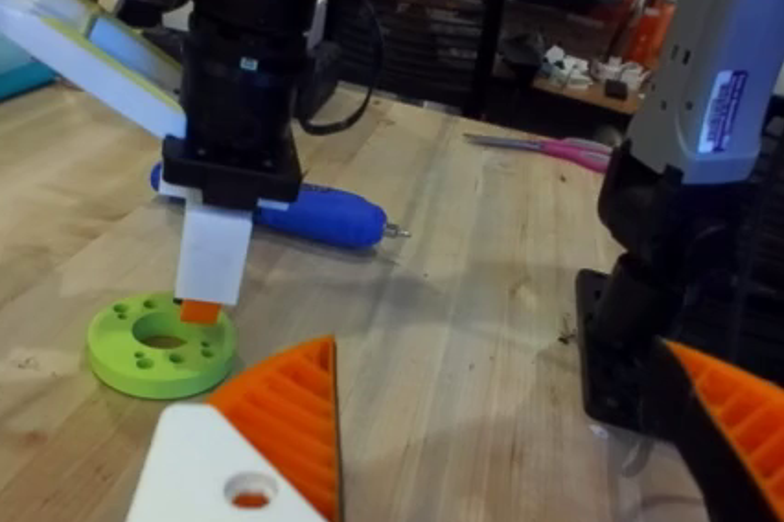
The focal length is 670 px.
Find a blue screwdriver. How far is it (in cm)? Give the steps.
Pixel: (332, 217)
Endpoints: (328, 242), (341, 191)
Size in pixels = sqrt((341 - 328)^2 + (242 - 191)^2) = 53 px
Physical size ≈ 4.4 cm
Distance = focal length * physical size / size in pixels = 670 * 4.4 / 53 = 55.6 cm
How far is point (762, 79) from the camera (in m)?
0.354
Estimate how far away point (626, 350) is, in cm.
47.9
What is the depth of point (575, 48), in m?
1.883
